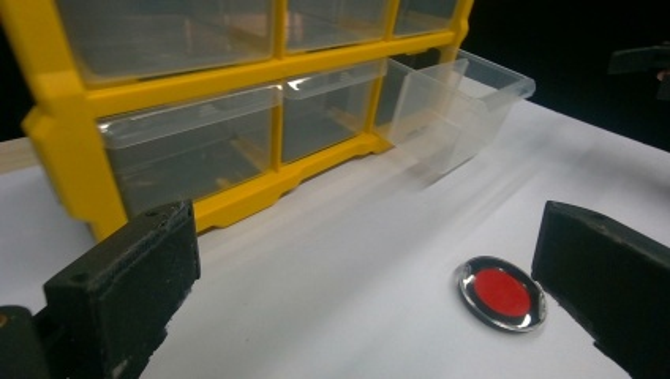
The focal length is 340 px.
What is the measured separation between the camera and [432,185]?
35.7 centimetres

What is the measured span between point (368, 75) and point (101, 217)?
230 millimetres

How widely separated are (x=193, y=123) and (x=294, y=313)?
0.135 meters

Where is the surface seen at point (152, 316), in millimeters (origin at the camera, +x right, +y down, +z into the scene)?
(-36, 25, 67)

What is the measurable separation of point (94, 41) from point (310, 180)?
0.677 feet

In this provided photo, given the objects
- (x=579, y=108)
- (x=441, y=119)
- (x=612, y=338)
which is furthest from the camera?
(x=579, y=108)

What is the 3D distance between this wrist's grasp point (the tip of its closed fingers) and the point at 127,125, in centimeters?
14.3

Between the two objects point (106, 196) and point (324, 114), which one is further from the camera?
point (324, 114)

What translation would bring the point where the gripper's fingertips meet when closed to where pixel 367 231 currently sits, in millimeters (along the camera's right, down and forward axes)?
(18, 28, 179)

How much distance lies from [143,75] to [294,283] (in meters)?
0.160

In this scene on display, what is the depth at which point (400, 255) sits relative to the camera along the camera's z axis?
277 millimetres

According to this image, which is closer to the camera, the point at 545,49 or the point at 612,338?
the point at 612,338

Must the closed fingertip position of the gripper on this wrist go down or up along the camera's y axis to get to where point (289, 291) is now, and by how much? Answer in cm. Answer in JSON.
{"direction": "down", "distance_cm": 6.3}

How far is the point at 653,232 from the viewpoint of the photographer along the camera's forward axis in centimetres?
34.3

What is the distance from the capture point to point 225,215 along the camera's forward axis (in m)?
0.265

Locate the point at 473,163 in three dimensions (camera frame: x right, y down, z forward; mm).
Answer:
(162, -31, 403)

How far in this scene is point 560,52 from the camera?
0.575m

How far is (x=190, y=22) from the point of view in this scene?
0.186 metres

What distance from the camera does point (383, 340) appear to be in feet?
0.718

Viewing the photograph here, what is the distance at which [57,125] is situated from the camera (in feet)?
0.514

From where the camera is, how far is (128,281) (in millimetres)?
61

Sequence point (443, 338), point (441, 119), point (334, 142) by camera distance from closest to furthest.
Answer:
1. point (443, 338)
2. point (441, 119)
3. point (334, 142)

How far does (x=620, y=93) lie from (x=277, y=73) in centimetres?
56.9

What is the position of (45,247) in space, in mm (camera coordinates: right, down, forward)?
(-203, 40, 238)

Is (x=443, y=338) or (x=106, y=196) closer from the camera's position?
(x=106, y=196)

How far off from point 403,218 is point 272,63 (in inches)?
6.76

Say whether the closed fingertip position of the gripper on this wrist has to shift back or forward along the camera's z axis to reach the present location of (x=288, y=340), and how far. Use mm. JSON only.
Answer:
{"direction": "forward", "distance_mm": 97}
